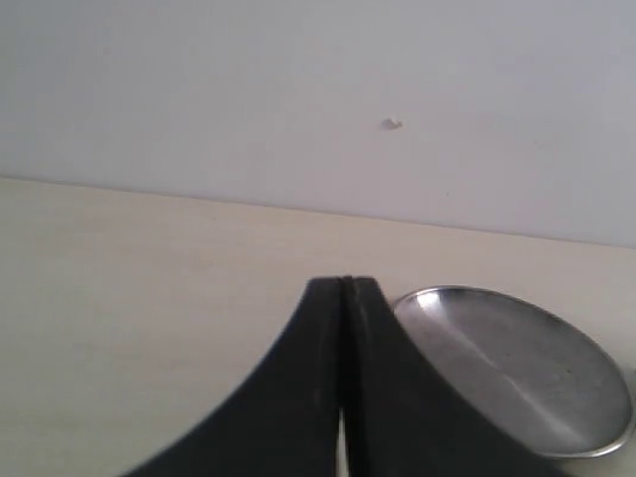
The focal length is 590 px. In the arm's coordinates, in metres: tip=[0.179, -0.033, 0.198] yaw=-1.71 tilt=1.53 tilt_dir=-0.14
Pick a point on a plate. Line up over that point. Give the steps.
Plate: at (522, 362)
Going straight down, the gripper lands: below the image
Error right in the image ≈ 0.193 m
Error up in the image ≈ 0.295 m
Image right, in the arm's axes = (cos(yaw), sin(yaw)) = (cos(-1.71), sin(-1.71)) = (-0.139, -0.990)
Image up, in the arm's axes = (-sin(yaw), cos(yaw)) = (0.990, -0.139)
Move = error right · image right + error up · image up = 0.193 · (-0.139, -0.990) + 0.295 · (0.990, -0.139) = (0.265, -0.232) m
Goal = tip + move = (0.179, -0.033) + (0.265, -0.232) = (0.444, -0.265) m
Distance to move = √(0.265² + (-0.232)²) = 0.352 m
Lined up to begin with (within 0.02 m)? 0.352 ≥ 0.02, so no
